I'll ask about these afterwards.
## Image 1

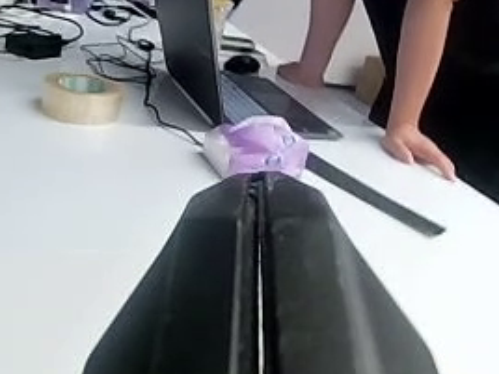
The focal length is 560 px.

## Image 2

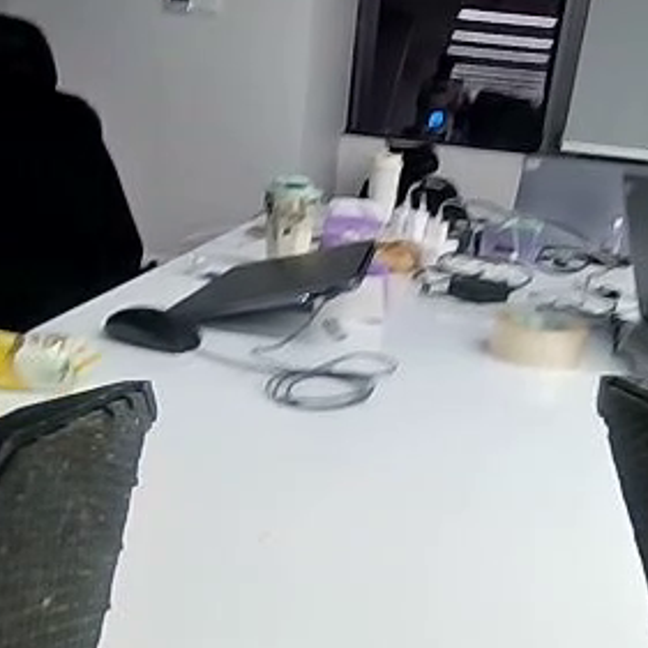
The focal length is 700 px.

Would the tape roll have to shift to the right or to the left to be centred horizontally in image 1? right
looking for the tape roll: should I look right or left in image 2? right
